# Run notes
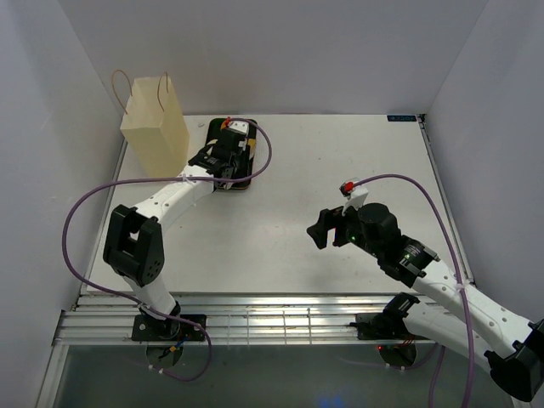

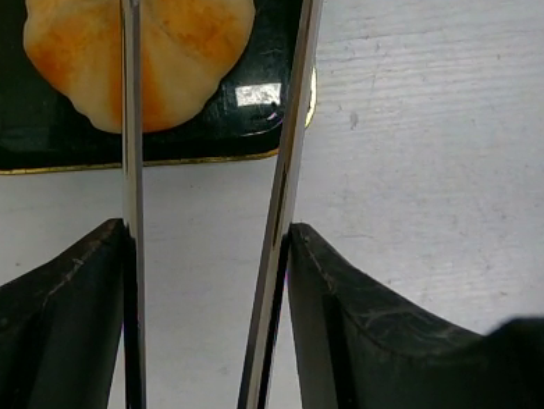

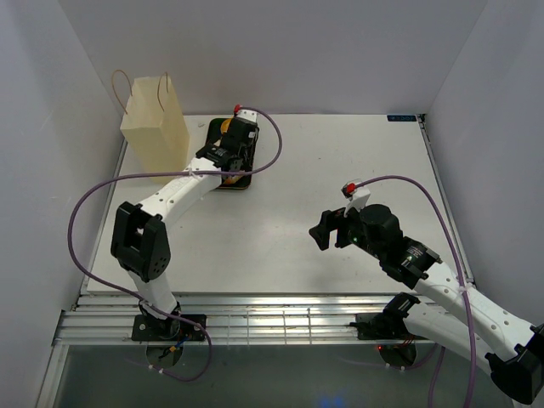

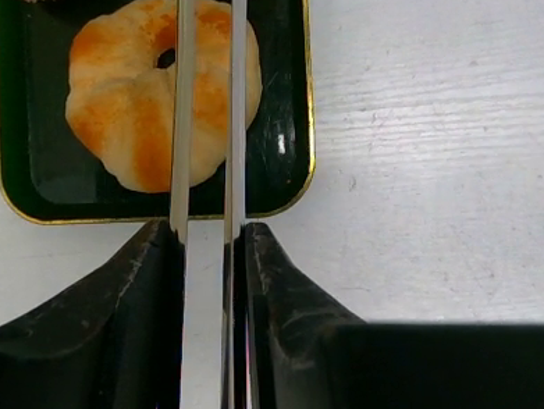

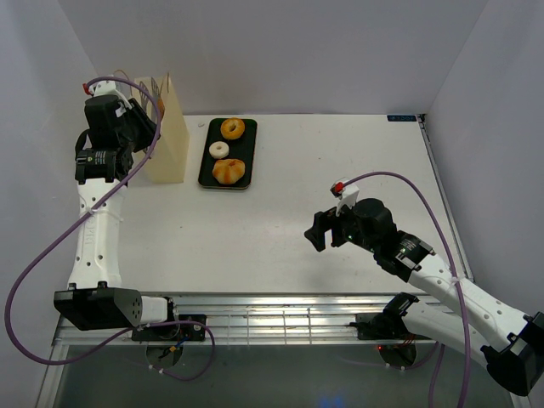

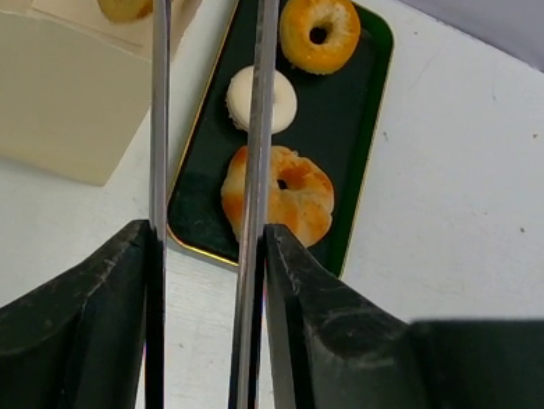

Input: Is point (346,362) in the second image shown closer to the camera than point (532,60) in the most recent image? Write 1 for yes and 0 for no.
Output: 1
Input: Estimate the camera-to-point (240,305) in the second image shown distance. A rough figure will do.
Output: 29 cm
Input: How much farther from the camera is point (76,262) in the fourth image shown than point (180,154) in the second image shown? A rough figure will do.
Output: 6 cm
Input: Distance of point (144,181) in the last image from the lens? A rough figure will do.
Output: 49 cm
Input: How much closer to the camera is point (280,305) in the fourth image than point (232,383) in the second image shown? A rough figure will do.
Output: 21 cm
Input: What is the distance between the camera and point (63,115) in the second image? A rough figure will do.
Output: 27 cm
